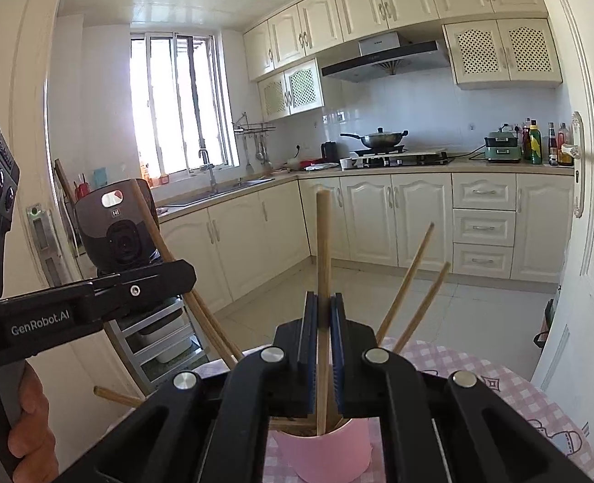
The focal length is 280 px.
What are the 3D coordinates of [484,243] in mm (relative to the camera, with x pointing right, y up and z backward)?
(1122, -22, -1426)

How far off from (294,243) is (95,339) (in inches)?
76.90

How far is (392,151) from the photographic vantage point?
193.8cm

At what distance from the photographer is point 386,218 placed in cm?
184.3

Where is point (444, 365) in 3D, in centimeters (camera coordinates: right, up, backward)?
(18.2, -16.0, -29.7)

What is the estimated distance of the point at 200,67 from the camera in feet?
7.038

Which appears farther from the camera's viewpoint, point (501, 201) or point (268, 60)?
point (268, 60)

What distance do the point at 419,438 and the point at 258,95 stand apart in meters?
2.907

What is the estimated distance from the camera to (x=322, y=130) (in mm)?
2533

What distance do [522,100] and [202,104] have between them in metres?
2.598

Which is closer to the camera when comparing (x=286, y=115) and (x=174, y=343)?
(x=174, y=343)

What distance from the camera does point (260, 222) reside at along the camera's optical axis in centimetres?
198.4

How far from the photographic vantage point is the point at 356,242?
6.835ft

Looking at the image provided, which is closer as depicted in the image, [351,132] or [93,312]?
[93,312]

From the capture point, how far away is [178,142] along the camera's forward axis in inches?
82.71

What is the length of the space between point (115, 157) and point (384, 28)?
6.769 ft

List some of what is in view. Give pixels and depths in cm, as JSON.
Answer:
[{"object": "pink cup", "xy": [327, 453], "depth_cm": 16.1}]

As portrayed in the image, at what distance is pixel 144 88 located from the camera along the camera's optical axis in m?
1.781
